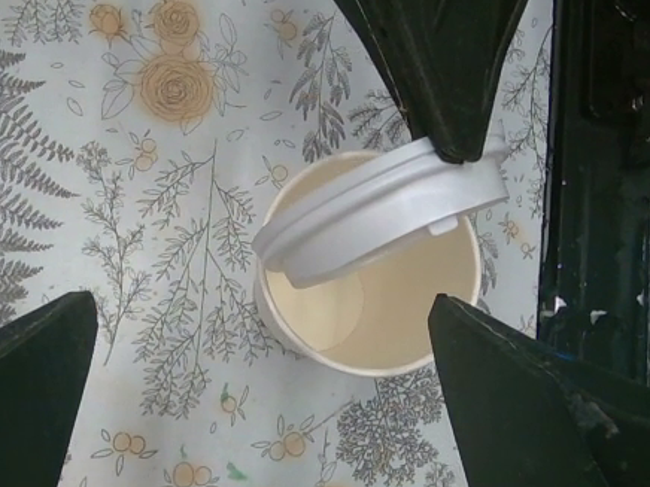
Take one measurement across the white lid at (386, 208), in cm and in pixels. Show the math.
Actual span ≈ 2.6 cm
Opposite edges: (367, 162), (402, 246)
Span in the image = √((402 − 367)² + (246 − 162)²) = 91 px
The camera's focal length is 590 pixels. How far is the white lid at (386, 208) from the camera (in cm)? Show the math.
Depth = focal length × actual span ÷ span in the image = 590 × 2.6 ÷ 91 = 16.9 cm
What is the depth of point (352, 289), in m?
0.312
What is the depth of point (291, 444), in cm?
31.7
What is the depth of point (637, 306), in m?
0.366
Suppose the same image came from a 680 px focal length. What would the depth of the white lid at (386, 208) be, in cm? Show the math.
Depth = focal length × actual span ÷ span in the image = 680 × 2.6 ÷ 91 = 19.4 cm
